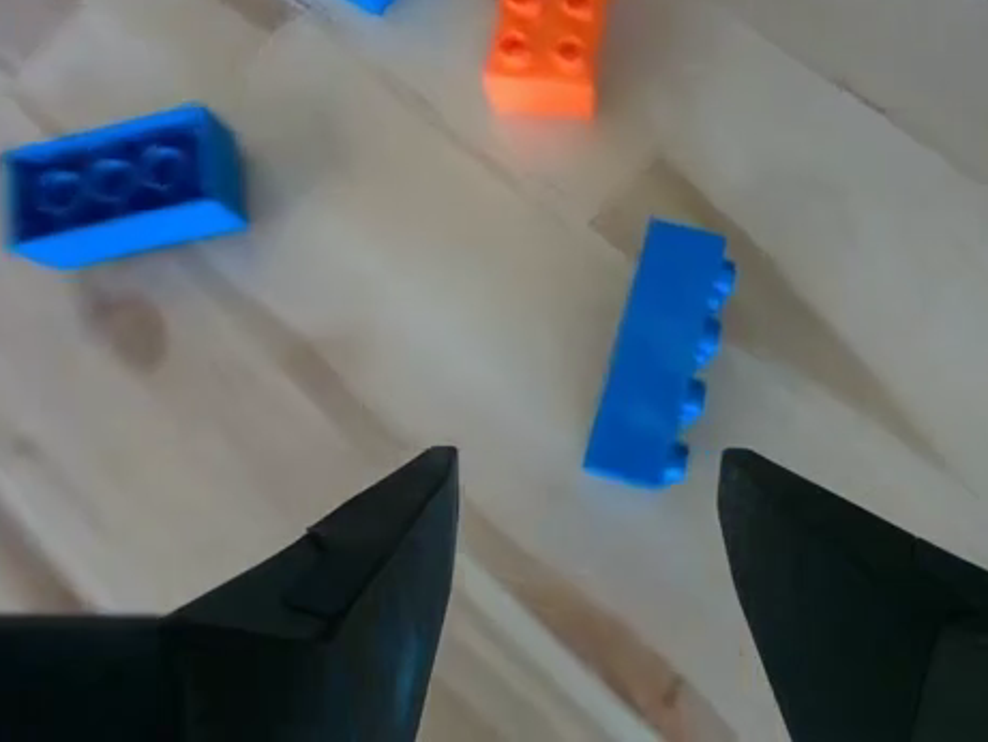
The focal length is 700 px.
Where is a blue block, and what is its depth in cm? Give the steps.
Pixel: (116, 191)
Edge pixels: (5, 216), (238, 162)
Size in pixels = sqrt((238 - 5)**2 + (216 - 162)**2) = 239 px
Real size ~ 6.9 cm
Depth = focal length * real size / size in pixels = 700 * 6.9 / 239 = 20.2 cm
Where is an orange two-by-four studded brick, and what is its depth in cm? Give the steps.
Pixel: (549, 26)
Edge pixels: (496, 34), (598, 46)
Size in pixels = sqrt((598 - 496)**2 + (46 - 34)**2) = 103 px
Real size ~ 3.0 cm
Depth = focal length * real size / size in pixels = 700 * 3.0 / 103 = 20.4 cm
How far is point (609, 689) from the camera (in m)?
0.187
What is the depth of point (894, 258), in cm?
20.0
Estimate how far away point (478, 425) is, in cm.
20.3
